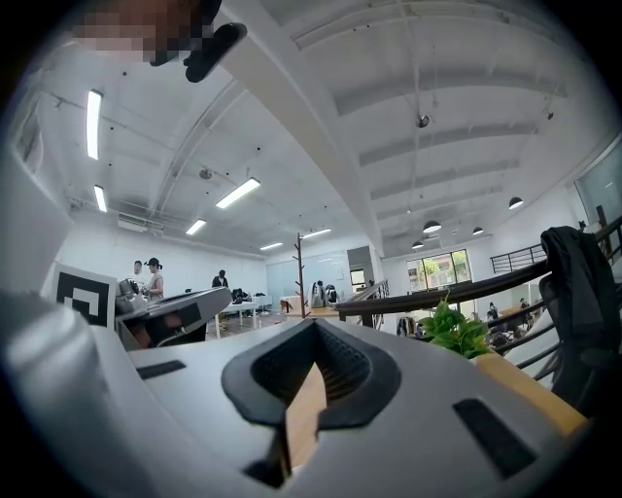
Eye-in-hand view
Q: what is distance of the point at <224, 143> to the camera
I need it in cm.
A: 212.1 cm
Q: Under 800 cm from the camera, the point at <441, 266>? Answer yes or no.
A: Yes
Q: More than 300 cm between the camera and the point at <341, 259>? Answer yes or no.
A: Yes
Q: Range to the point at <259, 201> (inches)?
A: 165.0 in
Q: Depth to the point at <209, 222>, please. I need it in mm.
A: 4864 mm
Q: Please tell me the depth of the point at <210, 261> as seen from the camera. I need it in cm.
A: 516.2 cm
